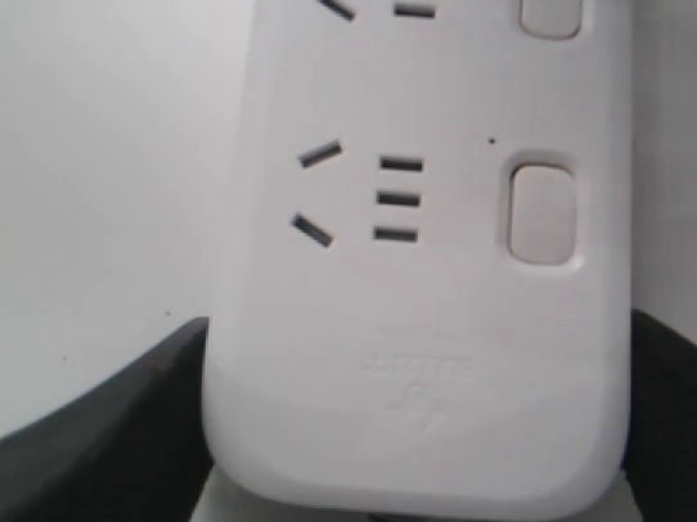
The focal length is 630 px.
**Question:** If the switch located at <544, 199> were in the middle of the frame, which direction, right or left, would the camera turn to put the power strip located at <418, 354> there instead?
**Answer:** left

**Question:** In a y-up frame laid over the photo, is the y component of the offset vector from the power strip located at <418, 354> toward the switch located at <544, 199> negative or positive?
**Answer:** positive

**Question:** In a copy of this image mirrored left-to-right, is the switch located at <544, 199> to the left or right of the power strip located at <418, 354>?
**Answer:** left

